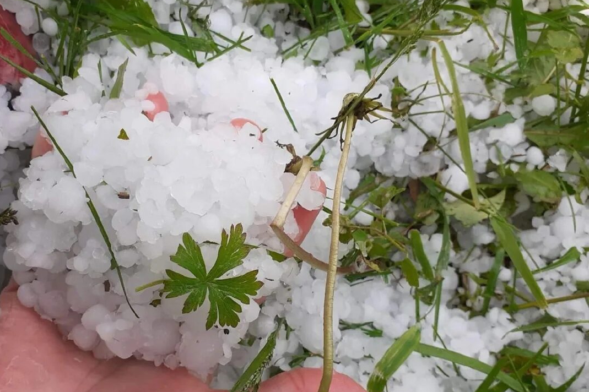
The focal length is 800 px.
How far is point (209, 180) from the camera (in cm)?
30.9
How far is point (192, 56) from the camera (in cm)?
39.3
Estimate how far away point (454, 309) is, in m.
0.435
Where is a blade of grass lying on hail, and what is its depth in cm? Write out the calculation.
Position in the image: (92, 211)
Edges: (34, 108), (136, 317)
Size in the image = √((136 - 34)² + (317 - 108)²) = 233 px
Actual size ≈ 9.2 cm
Distance from the camera = focal length × actual size / size in the image = 800 × 9.2 / 233 = 31.6 cm
